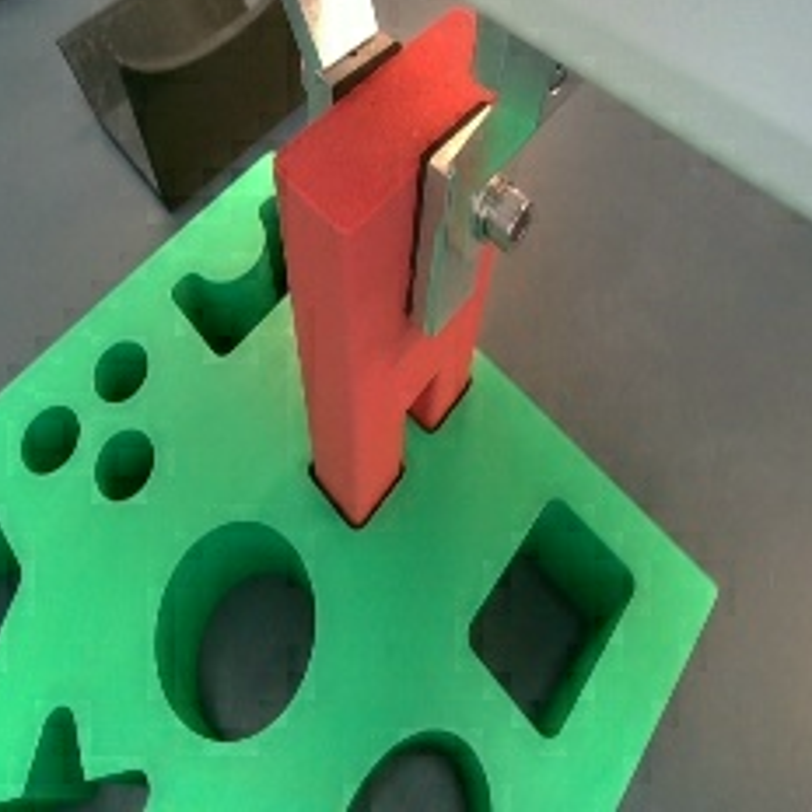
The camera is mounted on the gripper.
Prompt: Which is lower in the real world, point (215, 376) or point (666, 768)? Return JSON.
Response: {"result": "point (666, 768)"}

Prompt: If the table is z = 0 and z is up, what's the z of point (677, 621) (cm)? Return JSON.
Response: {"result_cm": 4.9}

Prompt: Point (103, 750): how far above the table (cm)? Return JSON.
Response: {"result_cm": 4.9}

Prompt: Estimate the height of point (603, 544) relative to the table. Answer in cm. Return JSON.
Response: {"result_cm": 4.8}

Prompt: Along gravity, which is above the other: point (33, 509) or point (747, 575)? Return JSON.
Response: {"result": "point (33, 509)"}

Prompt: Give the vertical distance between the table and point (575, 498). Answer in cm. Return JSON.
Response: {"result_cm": 4.9}

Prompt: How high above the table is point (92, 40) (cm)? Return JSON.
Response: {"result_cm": 3.3}

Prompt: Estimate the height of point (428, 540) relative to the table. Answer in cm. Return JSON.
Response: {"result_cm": 4.9}

